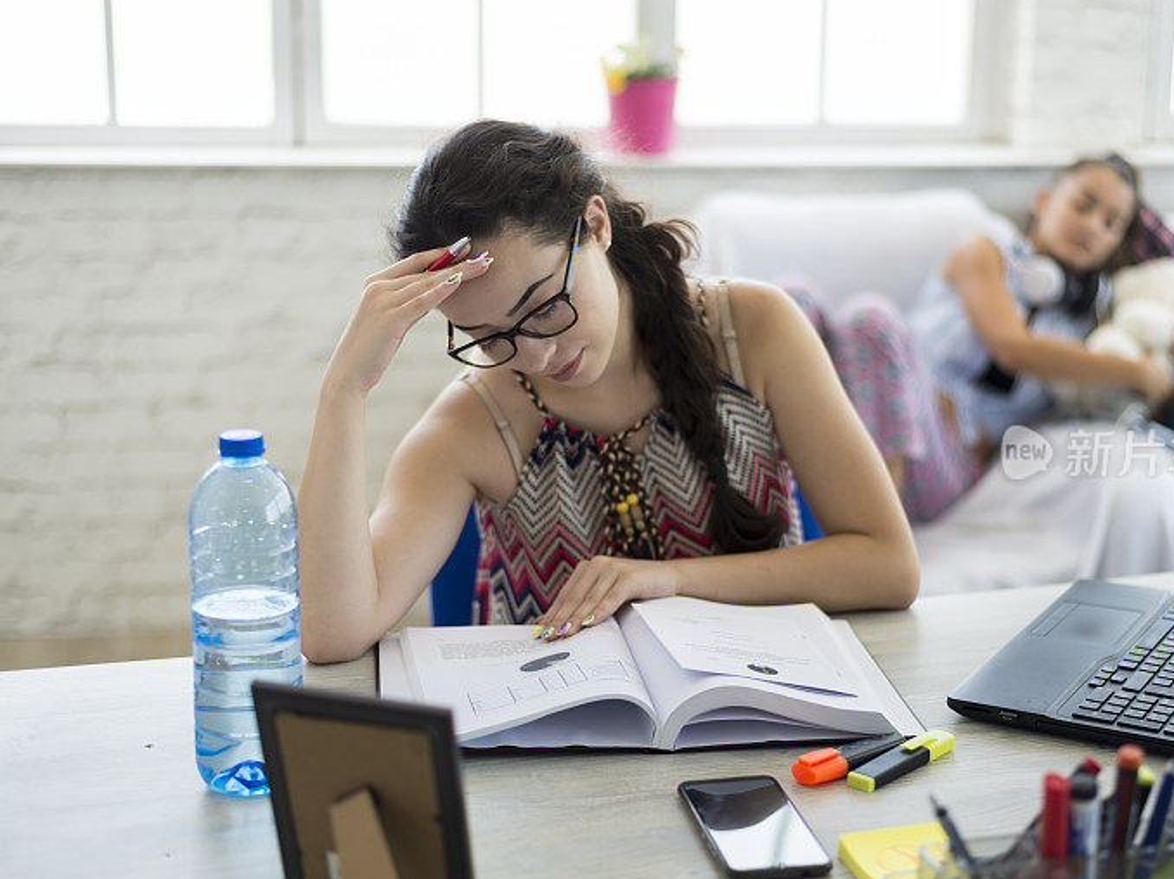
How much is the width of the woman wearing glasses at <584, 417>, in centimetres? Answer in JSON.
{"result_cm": 41.5}
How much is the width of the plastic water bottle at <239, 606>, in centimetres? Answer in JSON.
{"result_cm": 7.8}
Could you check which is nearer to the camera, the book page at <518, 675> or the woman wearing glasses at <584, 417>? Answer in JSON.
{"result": "book page"}
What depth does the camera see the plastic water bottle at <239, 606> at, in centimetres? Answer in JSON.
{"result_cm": 169.5}
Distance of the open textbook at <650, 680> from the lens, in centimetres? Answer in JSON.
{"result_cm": 172.8}
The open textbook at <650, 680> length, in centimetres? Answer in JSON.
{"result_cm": 40.1}
